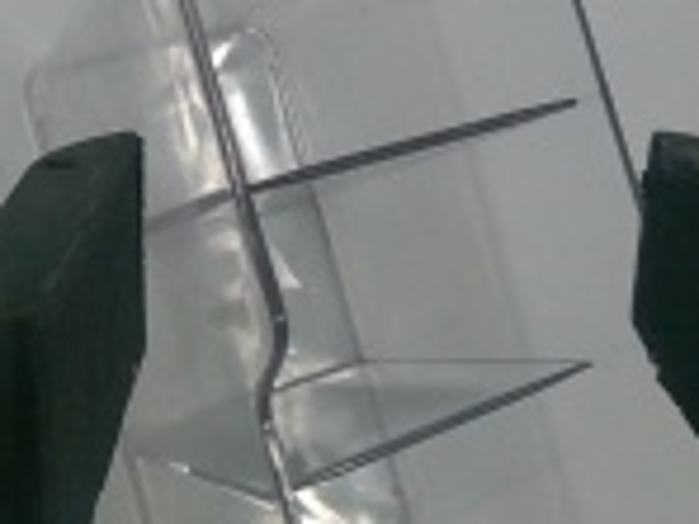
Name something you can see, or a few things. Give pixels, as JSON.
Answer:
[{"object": "clear divided holder", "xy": [413, 295]}]

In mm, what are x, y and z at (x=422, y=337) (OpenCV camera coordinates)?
(17, 18, 251)

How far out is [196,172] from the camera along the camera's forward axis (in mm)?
135

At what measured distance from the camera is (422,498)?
24.8cm

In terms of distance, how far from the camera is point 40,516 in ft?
0.234

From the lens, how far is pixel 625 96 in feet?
0.948

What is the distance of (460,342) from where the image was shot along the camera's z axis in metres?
0.256

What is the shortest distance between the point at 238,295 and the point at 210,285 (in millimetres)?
10

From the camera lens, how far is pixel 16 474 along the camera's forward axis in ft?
0.231

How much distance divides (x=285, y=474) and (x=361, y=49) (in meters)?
0.138

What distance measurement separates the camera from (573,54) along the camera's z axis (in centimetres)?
15.5

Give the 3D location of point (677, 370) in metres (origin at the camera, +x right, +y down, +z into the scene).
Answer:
(0.030, 0.010, 0.096)

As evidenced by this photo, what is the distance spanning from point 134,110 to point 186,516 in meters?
0.104

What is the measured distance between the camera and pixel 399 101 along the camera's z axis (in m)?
0.255

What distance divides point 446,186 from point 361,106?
0.097 ft
